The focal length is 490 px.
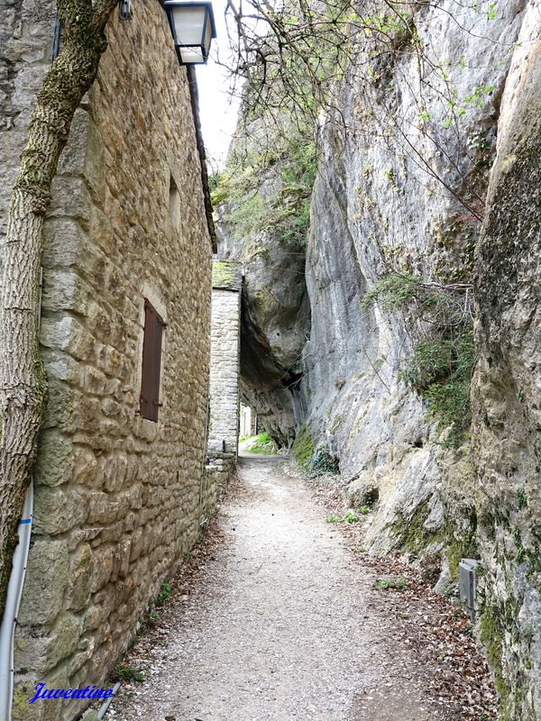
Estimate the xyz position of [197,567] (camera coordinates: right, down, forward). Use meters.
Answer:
(-0.86, 2.45, 5.85)

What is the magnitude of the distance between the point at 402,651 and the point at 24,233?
3953 millimetres

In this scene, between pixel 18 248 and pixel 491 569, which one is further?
pixel 491 569

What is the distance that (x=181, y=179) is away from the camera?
550 centimetres

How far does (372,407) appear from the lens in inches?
403

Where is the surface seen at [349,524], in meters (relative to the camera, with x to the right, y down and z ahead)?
(1.26, 2.63, 7.91)

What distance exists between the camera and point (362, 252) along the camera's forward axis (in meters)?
9.22

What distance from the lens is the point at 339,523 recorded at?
8.12 metres

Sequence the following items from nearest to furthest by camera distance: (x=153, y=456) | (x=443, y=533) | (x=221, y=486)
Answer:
1. (x=153, y=456)
2. (x=443, y=533)
3. (x=221, y=486)

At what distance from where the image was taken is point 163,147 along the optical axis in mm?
4617

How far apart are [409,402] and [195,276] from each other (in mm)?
4161

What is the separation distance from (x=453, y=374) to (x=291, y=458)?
11007mm

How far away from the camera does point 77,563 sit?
266 centimetres

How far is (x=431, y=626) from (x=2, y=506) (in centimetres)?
367

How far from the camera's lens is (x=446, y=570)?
16.2ft

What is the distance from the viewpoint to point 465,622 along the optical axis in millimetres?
4184

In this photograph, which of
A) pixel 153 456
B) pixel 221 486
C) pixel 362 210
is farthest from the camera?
pixel 221 486

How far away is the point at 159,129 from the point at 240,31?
46.0 inches

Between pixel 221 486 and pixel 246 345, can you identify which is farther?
pixel 246 345

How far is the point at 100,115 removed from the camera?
301cm

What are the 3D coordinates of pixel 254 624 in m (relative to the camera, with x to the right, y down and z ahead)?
(-0.14, 2.37, 4.43)

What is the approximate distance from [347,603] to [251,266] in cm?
1221

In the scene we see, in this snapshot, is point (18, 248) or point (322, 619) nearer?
point (18, 248)
